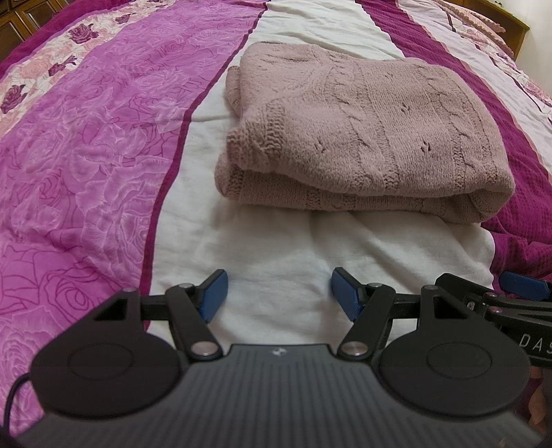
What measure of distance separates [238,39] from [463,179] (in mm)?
418

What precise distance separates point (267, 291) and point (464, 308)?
4.39 inches

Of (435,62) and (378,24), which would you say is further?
(378,24)

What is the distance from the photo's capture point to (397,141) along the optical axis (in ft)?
0.482

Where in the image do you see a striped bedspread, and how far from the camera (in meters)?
(79,155), 0.193 meters

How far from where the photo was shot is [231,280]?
0.511ft

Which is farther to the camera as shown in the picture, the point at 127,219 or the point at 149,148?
the point at 149,148

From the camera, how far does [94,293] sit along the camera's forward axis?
0.141 meters

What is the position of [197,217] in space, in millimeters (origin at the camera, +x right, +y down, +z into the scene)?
(-59, 4, 176)

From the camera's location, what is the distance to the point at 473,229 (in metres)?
0.170

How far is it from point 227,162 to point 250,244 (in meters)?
0.055

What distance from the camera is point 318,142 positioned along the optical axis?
0.440 ft

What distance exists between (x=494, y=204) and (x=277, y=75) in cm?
18.9

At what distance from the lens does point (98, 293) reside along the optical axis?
0.142 m

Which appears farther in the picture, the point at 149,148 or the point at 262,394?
the point at 149,148

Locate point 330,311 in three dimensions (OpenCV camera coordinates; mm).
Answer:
(30, 60, 144)

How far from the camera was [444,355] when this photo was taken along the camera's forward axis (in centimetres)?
4.8

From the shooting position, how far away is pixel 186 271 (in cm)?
15.9

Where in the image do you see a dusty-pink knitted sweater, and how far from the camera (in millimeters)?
(365, 131), 154 millimeters
